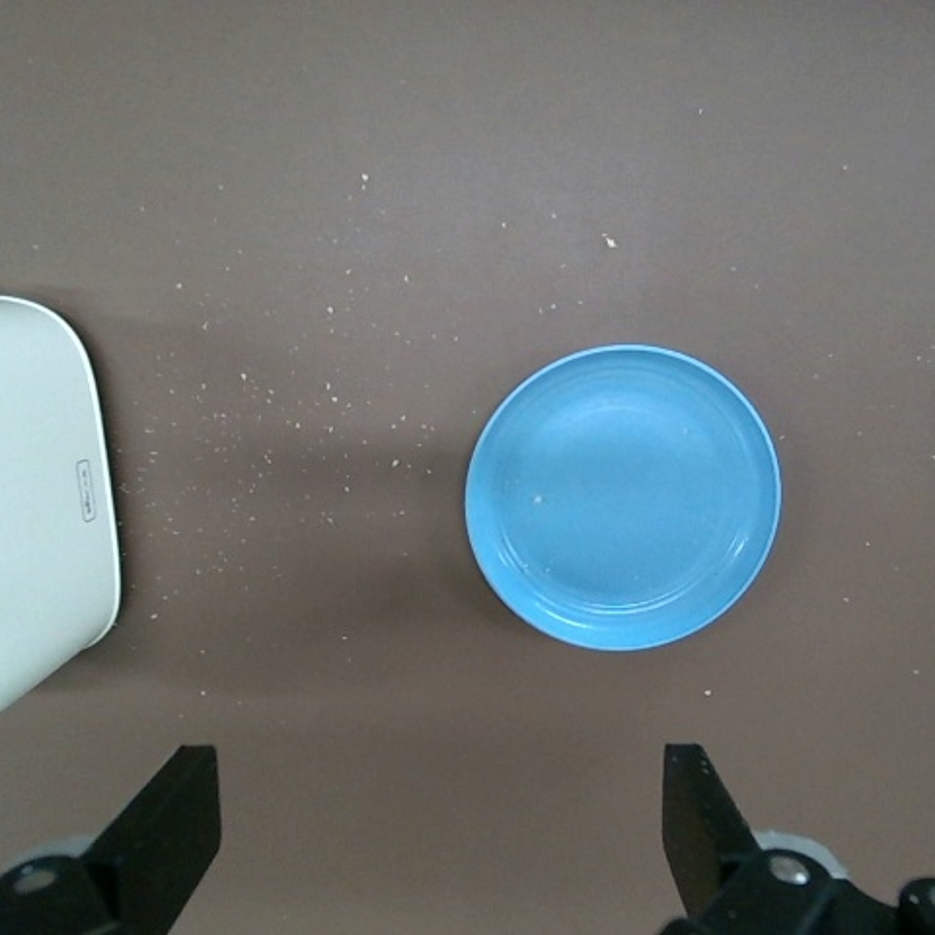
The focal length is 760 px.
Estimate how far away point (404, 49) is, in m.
0.44
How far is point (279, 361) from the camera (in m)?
0.48
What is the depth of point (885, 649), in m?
0.52
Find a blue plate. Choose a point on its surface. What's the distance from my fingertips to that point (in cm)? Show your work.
Where the fingertips would meet: pixel (444, 760), depth: about 16.4 cm
Blue plate: pixel (622, 507), depth: about 49.4 cm
Ahead = object depth - fingertip depth = 49.4 - 16.4 = 33.0 cm
Right of the fingertips: about 9.6 cm
Down from the fingertips: about -4.1 cm
Total distance = sqrt(ahead^2 + right^2 + down^2) = sqrt(33.0^2 + 9.6^2 + (-4.1)^2) = 34.6 cm
